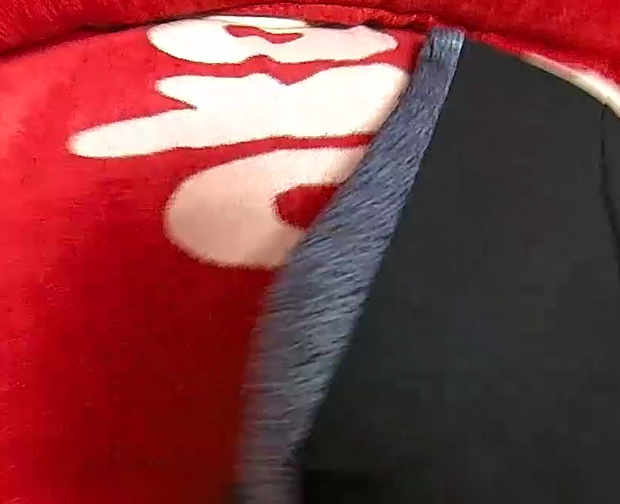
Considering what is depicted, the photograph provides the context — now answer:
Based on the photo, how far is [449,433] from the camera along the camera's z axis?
0.14 metres

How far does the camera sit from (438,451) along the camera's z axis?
5.26 inches

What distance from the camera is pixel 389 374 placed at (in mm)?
146

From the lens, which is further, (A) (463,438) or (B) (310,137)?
(B) (310,137)

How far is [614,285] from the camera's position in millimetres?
181

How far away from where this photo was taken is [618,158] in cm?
23.3

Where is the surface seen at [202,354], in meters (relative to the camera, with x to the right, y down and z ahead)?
(-0.038, 0.035, 0.162)

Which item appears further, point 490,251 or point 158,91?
point 158,91

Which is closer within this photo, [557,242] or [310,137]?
[557,242]

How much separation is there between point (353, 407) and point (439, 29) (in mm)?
246

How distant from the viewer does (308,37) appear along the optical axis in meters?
0.27

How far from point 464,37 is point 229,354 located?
24.5 centimetres

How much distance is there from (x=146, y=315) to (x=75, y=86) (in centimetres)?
15.8

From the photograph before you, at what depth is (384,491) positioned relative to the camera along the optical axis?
0.408ft

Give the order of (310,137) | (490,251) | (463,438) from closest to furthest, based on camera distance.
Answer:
(463,438) < (490,251) < (310,137)

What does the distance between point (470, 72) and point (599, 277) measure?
13.6 cm

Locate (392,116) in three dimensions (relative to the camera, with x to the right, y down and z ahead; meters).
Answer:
(0.038, -0.066, 0.221)

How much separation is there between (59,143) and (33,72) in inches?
3.14

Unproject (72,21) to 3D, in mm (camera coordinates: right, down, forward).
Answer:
(-137, -150, 244)

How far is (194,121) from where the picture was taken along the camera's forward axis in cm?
22.6

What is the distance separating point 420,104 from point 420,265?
3.86 inches

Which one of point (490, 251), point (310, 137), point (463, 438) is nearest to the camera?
point (463, 438)

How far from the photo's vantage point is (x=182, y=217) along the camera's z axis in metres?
0.19
